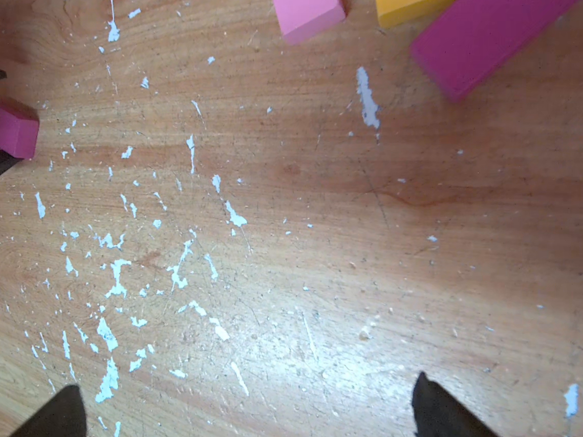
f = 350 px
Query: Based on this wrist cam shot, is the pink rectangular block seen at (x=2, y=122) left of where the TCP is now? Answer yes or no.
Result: yes
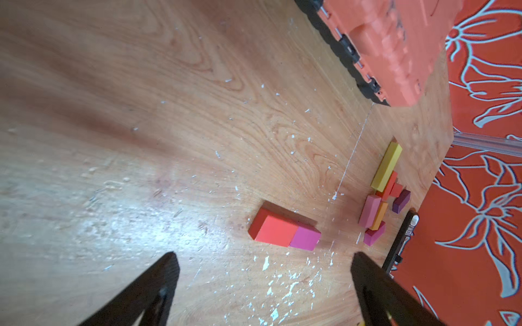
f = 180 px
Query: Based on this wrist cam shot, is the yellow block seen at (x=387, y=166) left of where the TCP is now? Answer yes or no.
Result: no
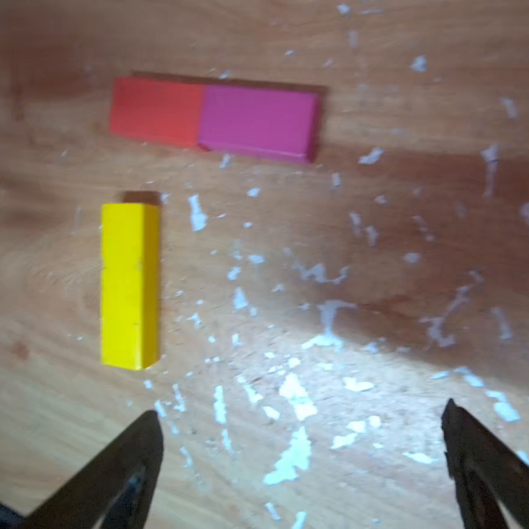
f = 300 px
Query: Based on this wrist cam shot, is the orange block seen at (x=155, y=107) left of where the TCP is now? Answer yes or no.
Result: yes
